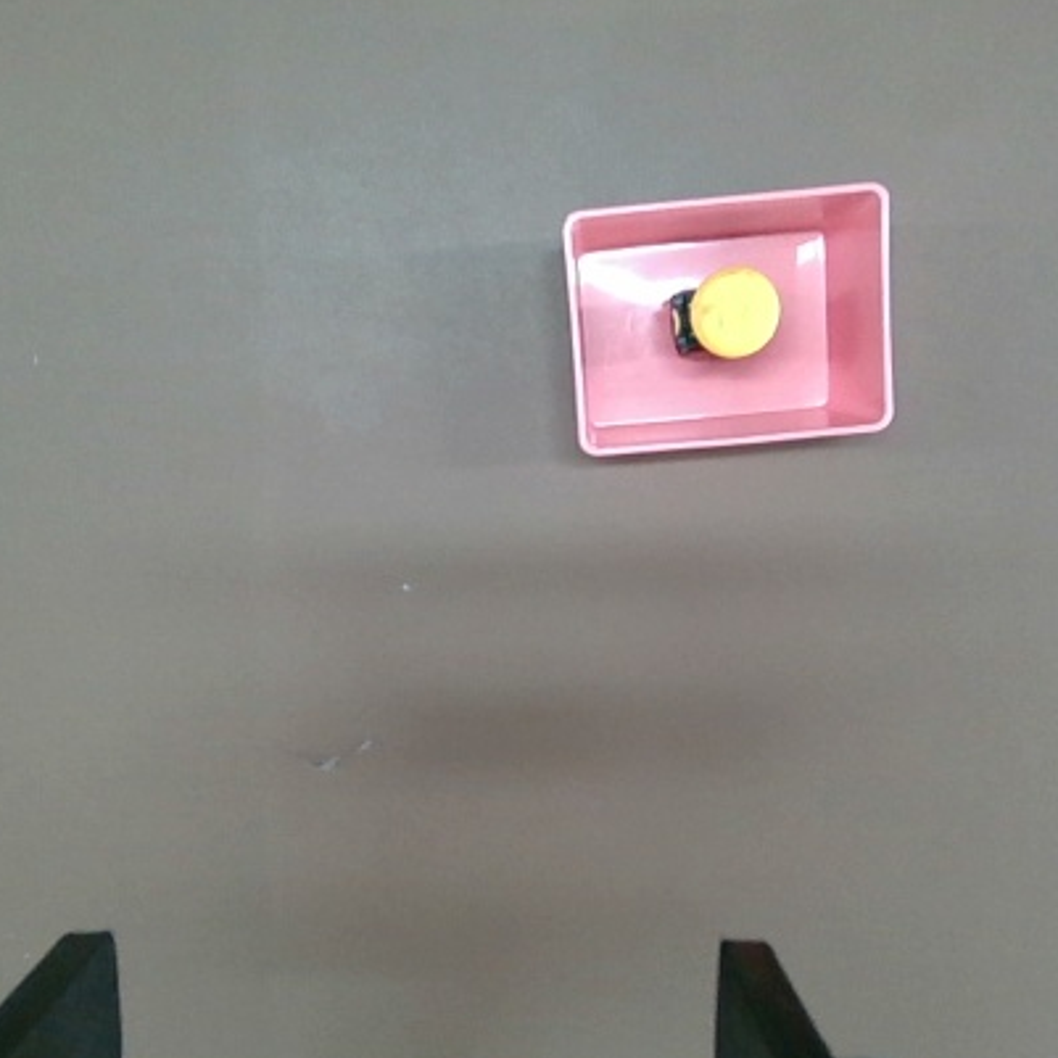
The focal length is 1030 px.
Prompt: How far is the pink tray from where the picture was taken in inches?
Response: 21

Prompt: How far is the yellow cap from where the picture was taken in inches?
Response: 18

Prompt: Estimate how far the yellow cap at (737, 302) lies from the pink tray at (819, 381) in the physical scene. (Unit: inches)
Response: 4

